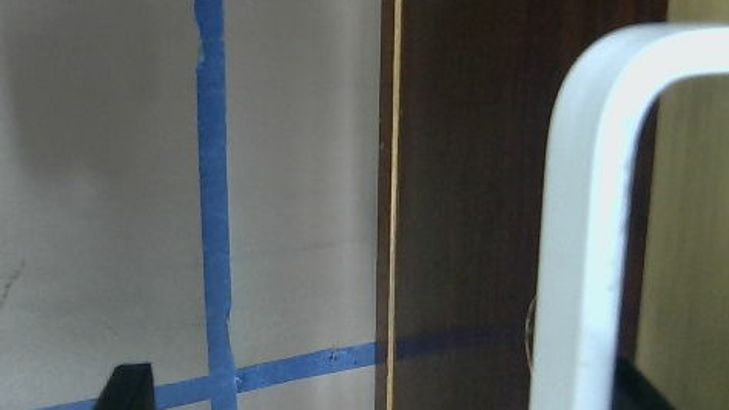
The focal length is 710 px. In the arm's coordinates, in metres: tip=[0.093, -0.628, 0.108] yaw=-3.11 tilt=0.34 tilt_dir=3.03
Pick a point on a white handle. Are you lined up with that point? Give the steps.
White handle: at (611, 87)
Spot straight below the gripper: (246, 229)
Offset right in the picture ≈ 0.021 m
Offset up in the picture ≈ 0.069 m
Picture right, in the arm's axes = (cos(yaw), sin(yaw)) = (cos(-3.11), sin(-3.11)) = (-1.000, -0.032)
Picture up, in the arm's axes = (-sin(yaw), cos(yaw)) = (0.032, -1.000)
Move = offset right · picture right + offset up · picture up = 0.021 · (-1.000, -0.032) + 0.069 · (0.032, -1.000) = (-0.019, -0.070) m
Goal = tip + move = (0.093, -0.628) + (-0.019, -0.070) = (0.074, -0.698) m
Distance to move = √((-0.019)² + (-0.070)²) = 0.073 m
Lined up (within 0.02 m)? 0.073 ≥ 0.02, so no
